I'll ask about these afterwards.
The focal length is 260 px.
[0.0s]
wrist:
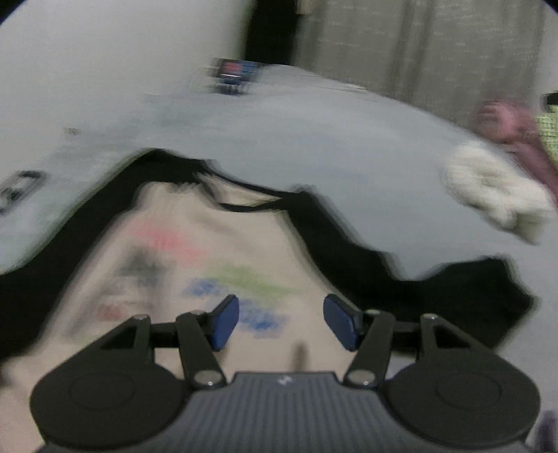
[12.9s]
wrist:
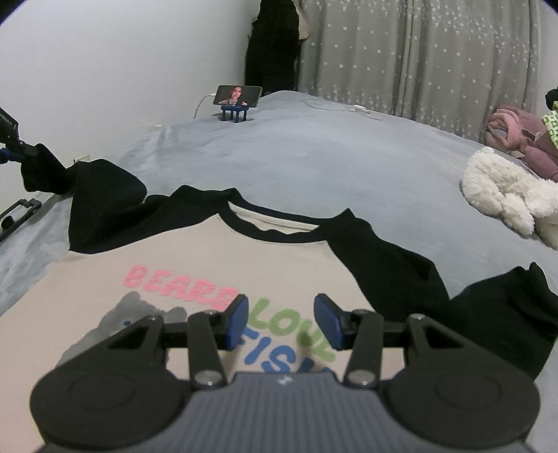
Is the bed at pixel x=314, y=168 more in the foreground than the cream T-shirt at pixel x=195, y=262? no
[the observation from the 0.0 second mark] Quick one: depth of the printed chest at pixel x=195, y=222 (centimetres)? 27.4 cm
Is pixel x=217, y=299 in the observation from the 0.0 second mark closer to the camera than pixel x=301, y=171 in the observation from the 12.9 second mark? yes
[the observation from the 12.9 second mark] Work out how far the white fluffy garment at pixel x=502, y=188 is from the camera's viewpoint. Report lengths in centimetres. 38.2 cm
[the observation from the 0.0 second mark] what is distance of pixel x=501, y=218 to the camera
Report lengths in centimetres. 36.8 cm
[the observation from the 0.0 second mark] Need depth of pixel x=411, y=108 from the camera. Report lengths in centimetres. 104.8 cm
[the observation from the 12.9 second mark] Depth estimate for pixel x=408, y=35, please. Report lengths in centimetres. 143.6 cm
